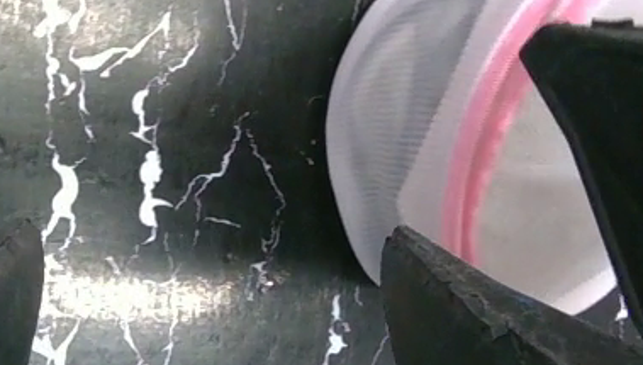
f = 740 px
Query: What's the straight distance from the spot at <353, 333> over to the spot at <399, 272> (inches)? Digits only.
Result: 8.1
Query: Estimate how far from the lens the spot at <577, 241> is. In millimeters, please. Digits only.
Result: 241
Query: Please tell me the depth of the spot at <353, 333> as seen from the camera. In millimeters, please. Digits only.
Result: 338
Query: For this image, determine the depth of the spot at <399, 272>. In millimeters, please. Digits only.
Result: 139
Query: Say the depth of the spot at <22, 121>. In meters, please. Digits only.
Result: 0.246
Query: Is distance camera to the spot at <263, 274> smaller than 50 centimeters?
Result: Yes.
